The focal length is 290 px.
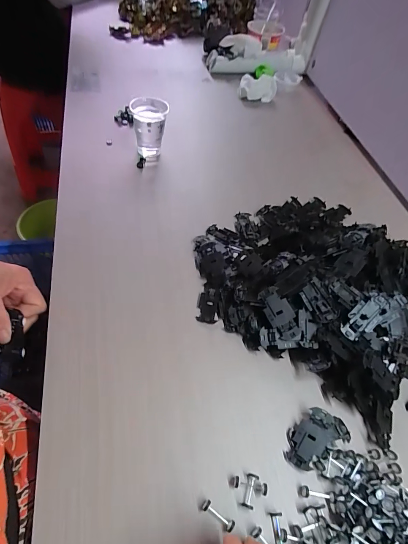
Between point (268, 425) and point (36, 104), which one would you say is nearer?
point (268, 425)

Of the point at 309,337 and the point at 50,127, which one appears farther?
the point at 50,127

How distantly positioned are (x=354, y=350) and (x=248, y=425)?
0.486 ft

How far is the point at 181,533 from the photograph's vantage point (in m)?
0.225

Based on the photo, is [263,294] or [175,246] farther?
[175,246]

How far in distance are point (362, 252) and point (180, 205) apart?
31.3 cm

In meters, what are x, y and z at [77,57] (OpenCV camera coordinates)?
(-0.319, -0.511, 0.793)

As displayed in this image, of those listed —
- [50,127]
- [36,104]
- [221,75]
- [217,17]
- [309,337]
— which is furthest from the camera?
[50,127]

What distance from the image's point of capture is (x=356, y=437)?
12.21 inches

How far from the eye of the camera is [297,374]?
347mm

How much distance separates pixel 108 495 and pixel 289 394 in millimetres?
224

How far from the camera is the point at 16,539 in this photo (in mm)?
205

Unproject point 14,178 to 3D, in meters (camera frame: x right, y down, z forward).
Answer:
(-0.947, -0.443, 1.448)

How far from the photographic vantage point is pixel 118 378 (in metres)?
0.324

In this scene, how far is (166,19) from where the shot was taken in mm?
941

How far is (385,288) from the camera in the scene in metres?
0.400

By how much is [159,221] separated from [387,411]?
1.453 feet

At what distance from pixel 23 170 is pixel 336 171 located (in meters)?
1.362

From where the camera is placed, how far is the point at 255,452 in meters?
0.284

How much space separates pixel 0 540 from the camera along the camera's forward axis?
0.173 metres

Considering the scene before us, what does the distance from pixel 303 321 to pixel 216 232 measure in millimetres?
198

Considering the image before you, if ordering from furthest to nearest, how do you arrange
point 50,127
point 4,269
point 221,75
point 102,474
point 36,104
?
point 50,127 → point 36,104 → point 221,75 → point 4,269 → point 102,474

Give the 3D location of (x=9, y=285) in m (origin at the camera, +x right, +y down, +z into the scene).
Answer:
(-0.213, 0.017, 0.295)
